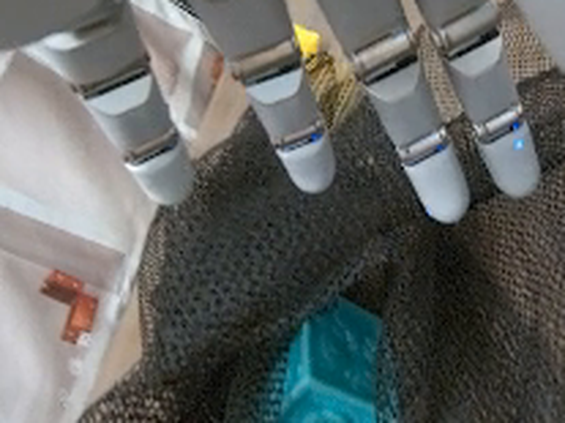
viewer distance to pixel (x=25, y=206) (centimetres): 74.0
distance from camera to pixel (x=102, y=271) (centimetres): 75.3
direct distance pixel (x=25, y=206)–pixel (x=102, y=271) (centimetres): 9.8
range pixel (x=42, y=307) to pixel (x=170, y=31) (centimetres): 40.8
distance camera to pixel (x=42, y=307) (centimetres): 70.9
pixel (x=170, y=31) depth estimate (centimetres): 94.8
